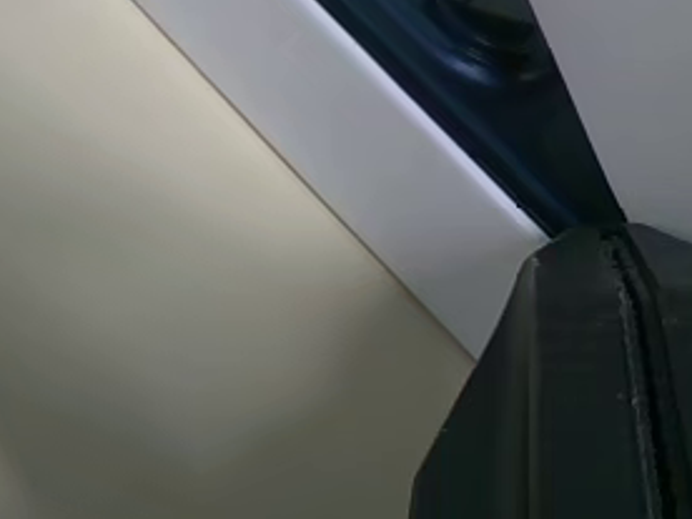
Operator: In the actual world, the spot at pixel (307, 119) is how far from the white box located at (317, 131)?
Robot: 0.2 centimetres
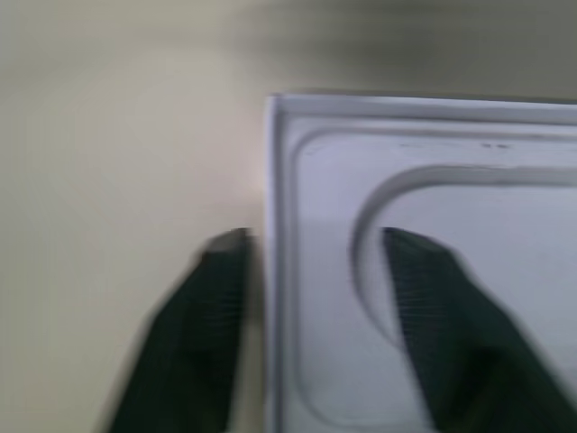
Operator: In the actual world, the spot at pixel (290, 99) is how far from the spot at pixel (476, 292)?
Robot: 7.9 centimetres
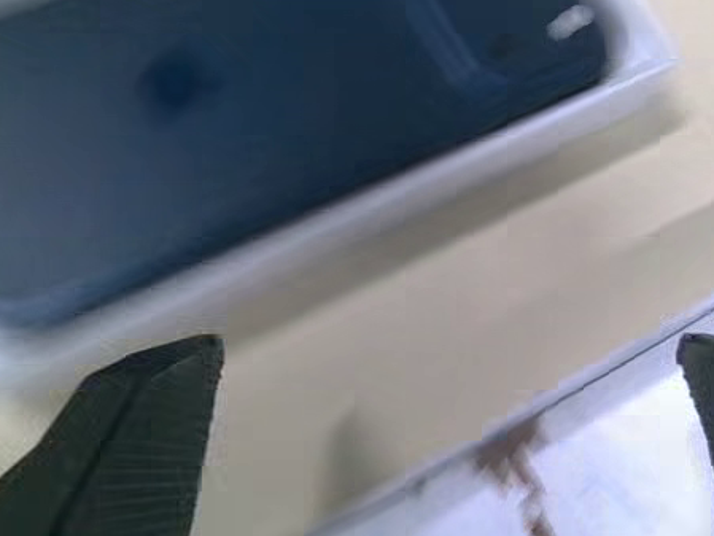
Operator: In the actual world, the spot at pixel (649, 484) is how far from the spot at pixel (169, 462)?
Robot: 12.1 centimetres
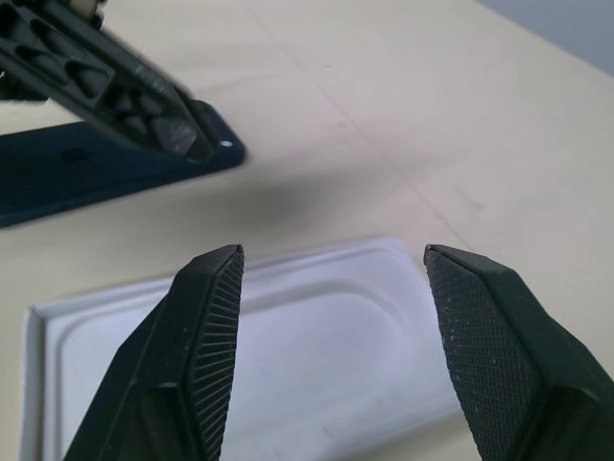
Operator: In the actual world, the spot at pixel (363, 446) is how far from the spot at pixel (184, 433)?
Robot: 13.4 centimetres
